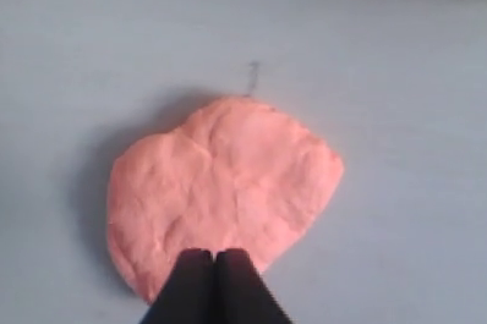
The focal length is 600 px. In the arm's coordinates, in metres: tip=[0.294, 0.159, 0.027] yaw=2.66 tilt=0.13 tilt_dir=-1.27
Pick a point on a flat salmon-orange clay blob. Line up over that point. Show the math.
Flat salmon-orange clay blob: pixel (230, 182)
Going straight down, the gripper lands at: (224, 225)
Error right in the image ≈ 0.001 m
Error up in the image ≈ 0.011 m
Image right, in the arm's axes = (cos(yaw), sin(yaw)) = (cos(2.66), sin(2.66)) = (-0.886, 0.463)
Image up, in the arm's axes = (-sin(yaw), cos(yaw)) = (-0.463, -0.886)
Move = error right × image right + error up × image up = 0.001 × (-0.886, 0.463) + 0.011 × (-0.463, -0.886) = (-0.006, -0.009) m
New position = tip + move = (0.294, 0.159) + (-0.006, -0.009) = (0.288, 0.150) m
Length of the move = √((-0.006)² + (-0.009)²) = 0.011 m
Lined up before moving (within 0.02 m)? 0.011 < 0.02, so yes
